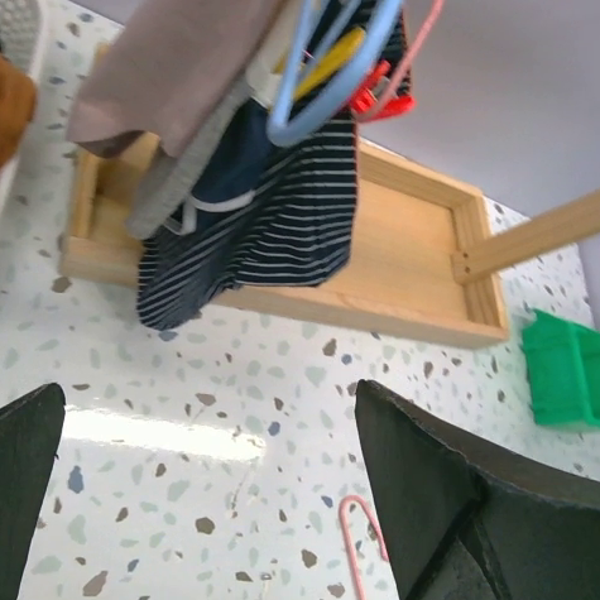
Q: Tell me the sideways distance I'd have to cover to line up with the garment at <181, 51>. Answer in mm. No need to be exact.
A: The horizontal offset in the image from the tool tip to the garment at <181, 51> is 17 mm left.
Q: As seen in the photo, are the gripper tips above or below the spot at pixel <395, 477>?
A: The gripper tips appear above the spot at pixel <395, 477> in the photo.
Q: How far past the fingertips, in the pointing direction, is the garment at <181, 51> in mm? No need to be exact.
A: The remaining forward travel before the fingers are even with the garment at <181, 51> is 155 mm.
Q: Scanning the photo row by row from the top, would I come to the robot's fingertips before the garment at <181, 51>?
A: No.
